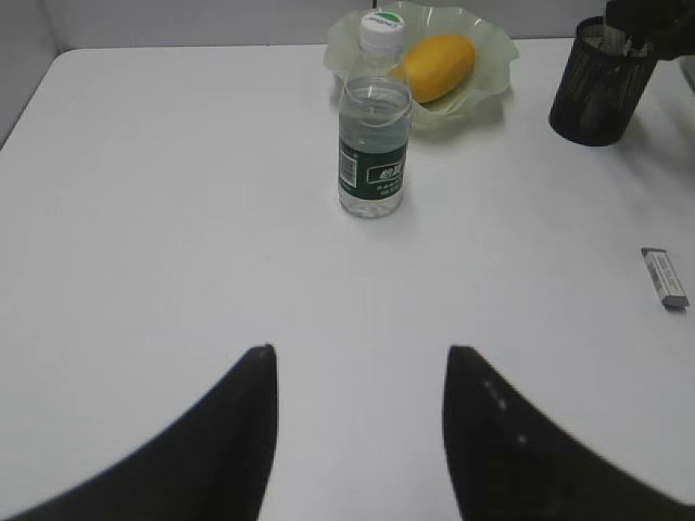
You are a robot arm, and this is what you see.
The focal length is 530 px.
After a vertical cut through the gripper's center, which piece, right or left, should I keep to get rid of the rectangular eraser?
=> left
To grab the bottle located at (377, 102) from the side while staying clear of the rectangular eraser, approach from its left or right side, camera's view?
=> left
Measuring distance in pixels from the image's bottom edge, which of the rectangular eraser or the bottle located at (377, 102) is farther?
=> the bottle
